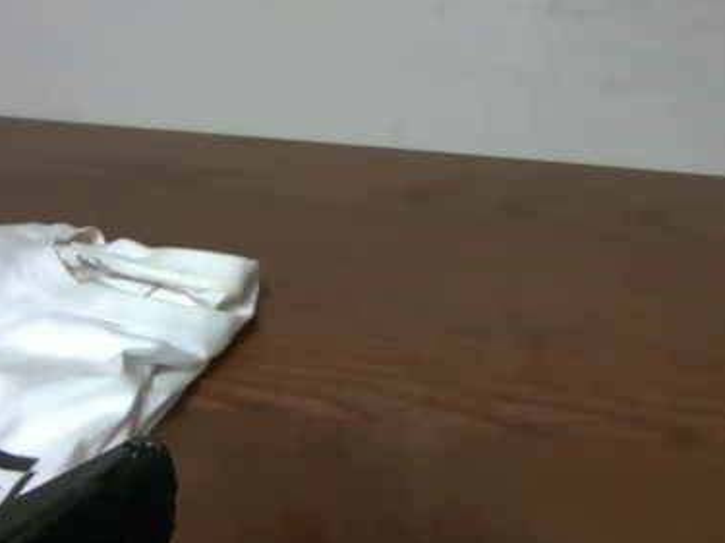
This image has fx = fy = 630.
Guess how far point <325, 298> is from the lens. The scene depth at point <325, 298> is 0.412 metres.
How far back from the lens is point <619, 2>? The depth of point <619, 2> is 0.506 metres.
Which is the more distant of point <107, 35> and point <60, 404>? Of the two, point <107, 35> and point <60, 404>, the farther is point <107, 35>.
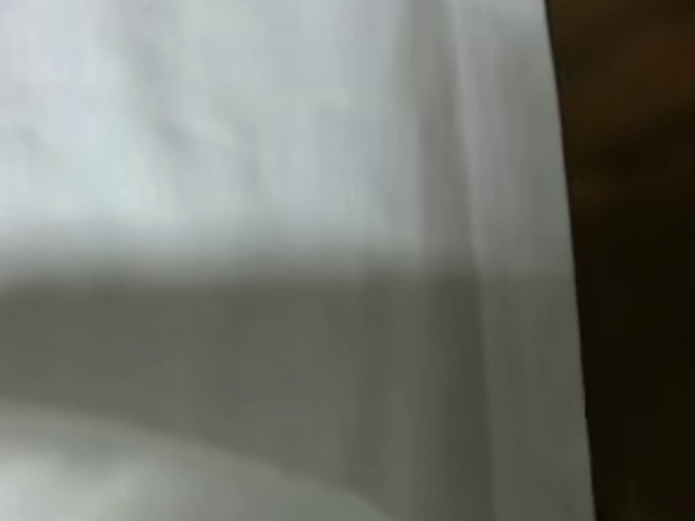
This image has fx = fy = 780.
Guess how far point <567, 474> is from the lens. The scene depth at point <567, 474> is 0.143 metres.
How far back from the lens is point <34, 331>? The depth of point <34, 331> is 0.179 metres.
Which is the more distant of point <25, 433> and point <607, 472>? Of the two, point <25, 433> and point <607, 472>, the farther is point <25, 433>.
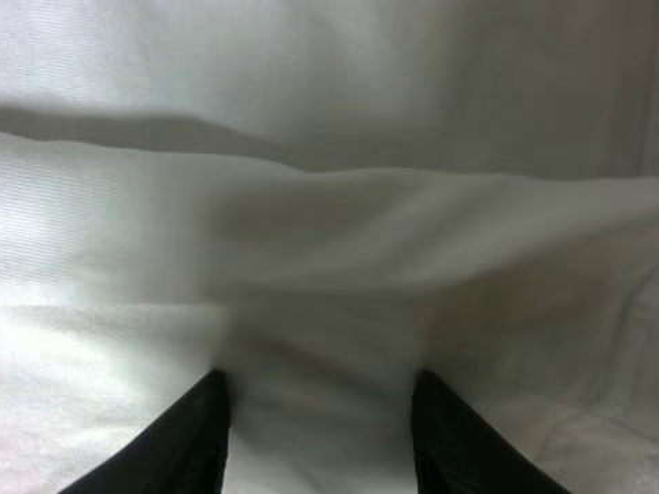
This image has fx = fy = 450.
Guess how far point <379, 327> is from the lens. The scene depth at point <379, 327> is 0.095 metres.
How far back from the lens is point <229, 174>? The depth of point <229, 174> is 0.087 metres.
